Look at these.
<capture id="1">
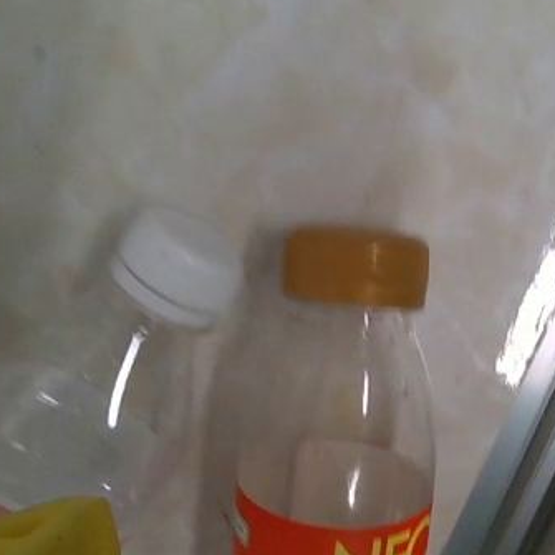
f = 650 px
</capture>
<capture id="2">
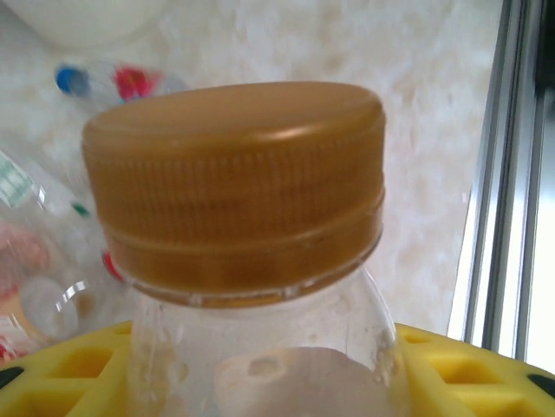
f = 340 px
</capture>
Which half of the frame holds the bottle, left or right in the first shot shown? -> left
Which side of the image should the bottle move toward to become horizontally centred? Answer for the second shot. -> right
